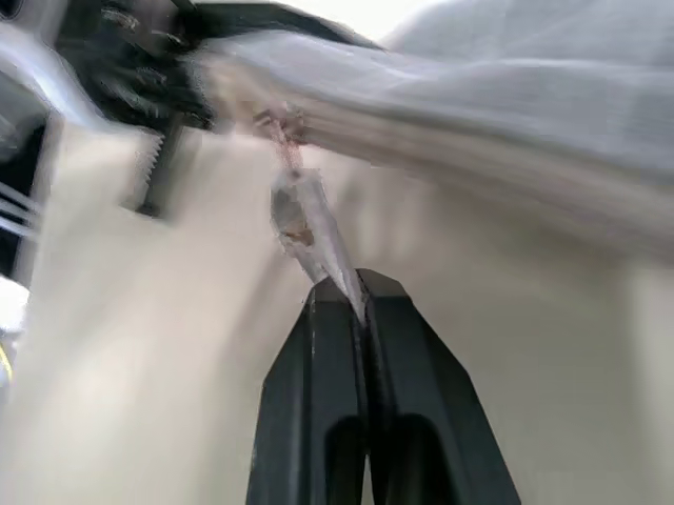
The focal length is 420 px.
The vector from the surface at column 293, row 334 to the surface at column 164, row 179 has a length of 4 inches.
The vector from the surface at column 645, row 370 to the surface at column 149, row 45 has a length of 6 inches.
The vector from the surface at column 77, row 58 to the surface at column 635, row 380 has a length of 7 inches.
Of the surface at column 635, row 380 and the surface at column 164, row 179, the one in front from the camera's view is the surface at column 635, row 380.
The distance from the camera to the surface at column 622, row 345 is 4 inches.
